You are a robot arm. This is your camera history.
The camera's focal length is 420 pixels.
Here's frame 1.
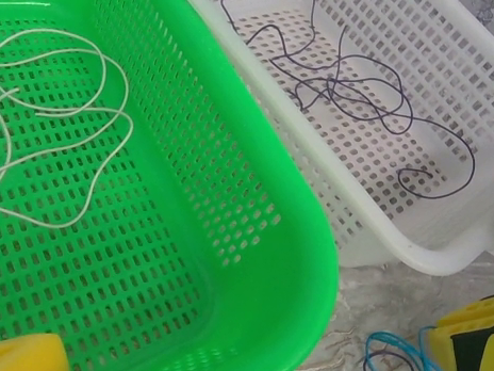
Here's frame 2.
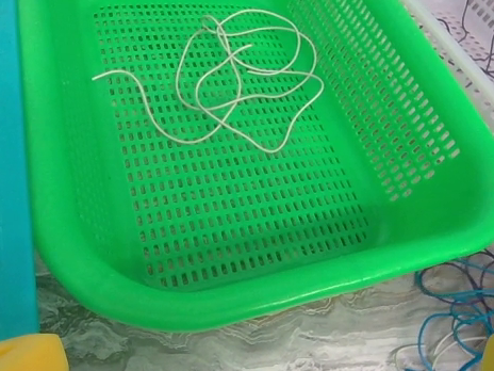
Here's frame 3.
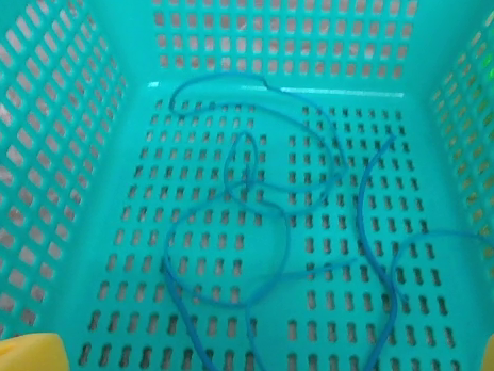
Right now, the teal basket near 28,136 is 16.3 centimeters from the gripper tips.
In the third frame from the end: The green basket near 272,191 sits 14.1 centimeters from the gripper's fingertips.
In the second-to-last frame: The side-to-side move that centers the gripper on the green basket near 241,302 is 1.3 centimeters left.
